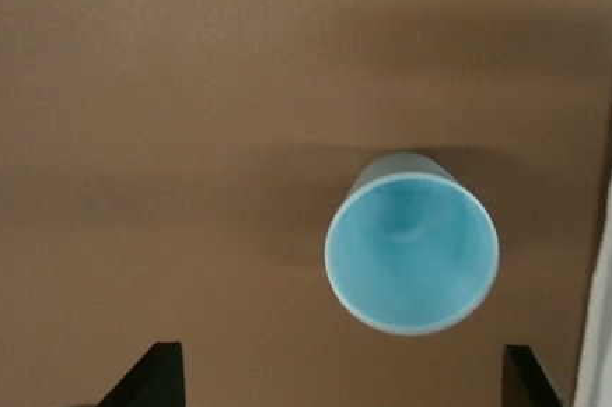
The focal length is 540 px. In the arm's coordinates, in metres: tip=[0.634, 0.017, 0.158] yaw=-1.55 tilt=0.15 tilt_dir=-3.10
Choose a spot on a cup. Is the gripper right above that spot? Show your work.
Cup: pixel (411, 238)
Where the gripper would land: (356, 226)
Gap right in the picture ≈ 0.031 m
Gap up in the picture ≈ -0.016 m
Picture right, in the arm's axes = (cos(yaw), sin(yaw)) = (cos(-1.55), sin(-1.55)) = (0.021, -1.000)
Picture up, in the arm's axes = (-sin(yaw), cos(yaw)) = (1.000, 0.021)
Move = gap right × picture right + gap up × picture up = 0.031 × (0.021, -1.000) + (-0.016) × (1.000, 0.021) = (-0.015, -0.031) m
Goal = tip + move = (0.634, 0.017) + (-0.015, -0.031) = (0.619, -0.014) m
Distance to move = √((-0.015)² + (-0.031)²) = 0.034 m
Lined up (within 0.02 m)? 0.034 ≥ 0.02, so no
